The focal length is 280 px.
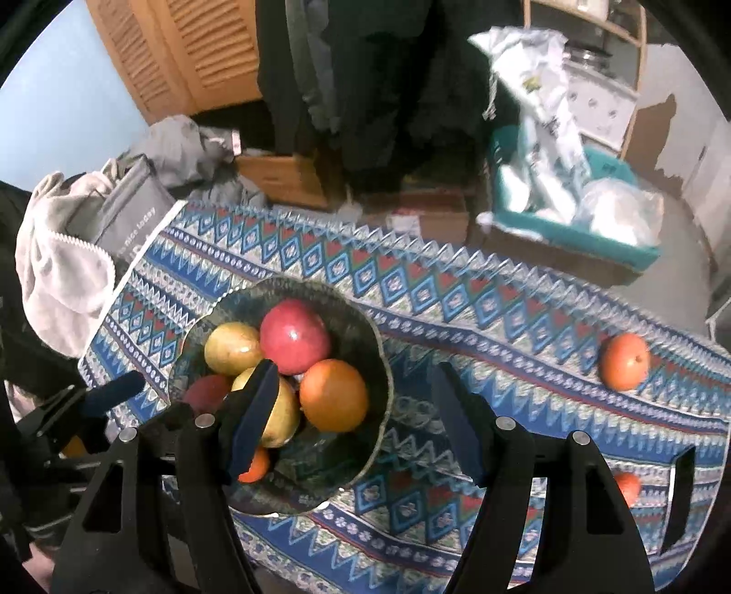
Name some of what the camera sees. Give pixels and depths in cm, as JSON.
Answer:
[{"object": "worktop", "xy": [503, 320], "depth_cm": 25.3}, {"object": "bowl", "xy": [375, 366], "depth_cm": 23.8}]

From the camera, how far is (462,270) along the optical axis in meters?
0.294

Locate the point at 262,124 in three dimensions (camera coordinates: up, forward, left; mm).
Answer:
(563, 767, 297)

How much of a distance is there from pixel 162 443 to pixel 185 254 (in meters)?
0.417

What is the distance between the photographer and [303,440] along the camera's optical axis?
252 mm

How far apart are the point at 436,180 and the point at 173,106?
892 mm

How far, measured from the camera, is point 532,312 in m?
0.253

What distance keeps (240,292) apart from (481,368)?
0.266m

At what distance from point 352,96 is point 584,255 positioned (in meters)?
0.463

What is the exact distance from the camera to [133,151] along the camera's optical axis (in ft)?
1.824

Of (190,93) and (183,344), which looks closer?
(183,344)

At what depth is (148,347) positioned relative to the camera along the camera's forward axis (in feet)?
1.120

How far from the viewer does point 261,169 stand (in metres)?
0.808

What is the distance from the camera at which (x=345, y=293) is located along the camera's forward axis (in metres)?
0.324

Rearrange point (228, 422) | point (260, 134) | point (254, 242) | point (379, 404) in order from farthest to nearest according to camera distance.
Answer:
point (260, 134) → point (254, 242) → point (379, 404) → point (228, 422)

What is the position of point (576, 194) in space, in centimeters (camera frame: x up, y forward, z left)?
(17.5, 35.2, -38.7)

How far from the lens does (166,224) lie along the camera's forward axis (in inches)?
17.21

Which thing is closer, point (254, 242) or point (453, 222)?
point (254, 242)
